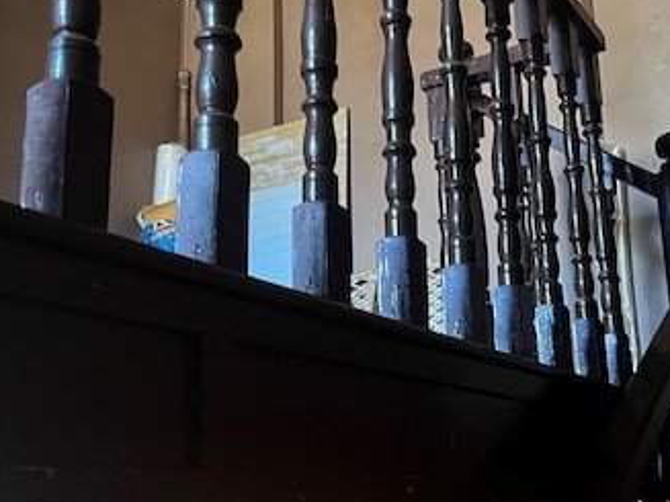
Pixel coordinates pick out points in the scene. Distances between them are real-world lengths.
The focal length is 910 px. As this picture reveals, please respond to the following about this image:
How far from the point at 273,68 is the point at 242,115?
0.24 metres

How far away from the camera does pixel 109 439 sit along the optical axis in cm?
71

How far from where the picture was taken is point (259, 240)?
379cm

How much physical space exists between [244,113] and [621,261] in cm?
183

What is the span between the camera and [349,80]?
3746 millimetres

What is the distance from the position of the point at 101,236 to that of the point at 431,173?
2.74 meters

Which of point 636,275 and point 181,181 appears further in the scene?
point 636,275

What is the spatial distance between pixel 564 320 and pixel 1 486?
3.28 feet

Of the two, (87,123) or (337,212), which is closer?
(87,123)

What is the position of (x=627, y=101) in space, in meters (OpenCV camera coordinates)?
(1.00, -0.51, 3.04)

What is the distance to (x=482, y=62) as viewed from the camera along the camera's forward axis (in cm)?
241

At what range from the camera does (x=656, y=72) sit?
118 inches

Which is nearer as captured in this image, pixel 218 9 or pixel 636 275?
pixel 218 9

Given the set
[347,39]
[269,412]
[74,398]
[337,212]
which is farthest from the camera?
[347,39]

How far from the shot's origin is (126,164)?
157 inches

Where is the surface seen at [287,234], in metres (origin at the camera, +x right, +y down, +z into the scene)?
(-0.19, -0.06, 3.73)

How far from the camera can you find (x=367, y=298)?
10.5 ft

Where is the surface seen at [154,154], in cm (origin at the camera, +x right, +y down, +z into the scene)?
(-79, -42, 412)

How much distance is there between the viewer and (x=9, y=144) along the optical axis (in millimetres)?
3512

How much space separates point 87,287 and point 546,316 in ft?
3.01

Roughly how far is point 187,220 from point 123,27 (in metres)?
3.40

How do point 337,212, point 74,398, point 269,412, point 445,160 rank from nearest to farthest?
point 74,398 < point 269,412 < point 337,212 < point 445,160

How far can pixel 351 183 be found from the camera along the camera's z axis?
361 cm
